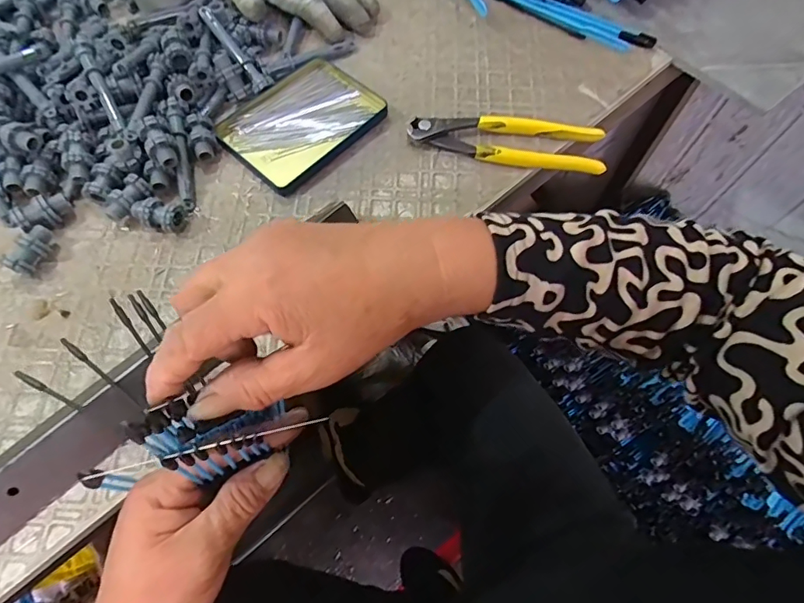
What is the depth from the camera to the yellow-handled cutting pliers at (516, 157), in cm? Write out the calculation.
Edge pixels: (410, 139), (602, 161)
Actual span across the view ≈ 16.6 cm
Span in the image = √((602 − 410)² + (161 − 139)²) = 193 px
Focal length ≈ 490 px
Depth = focal length × actual span / span in the image = 490 × 16.6 / 193 = 42.1 cm
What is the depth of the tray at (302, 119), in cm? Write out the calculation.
Edge pixels: (245, 166), (353, 78)
Actual span across the view ≈ 12.4 cm
Span in the image = √((353 − 245)² + (166 − 78)²) = 139 px
Depth = focal length × actual span / span in the image = 490 × 12.4 / 139 = 43.7 cm
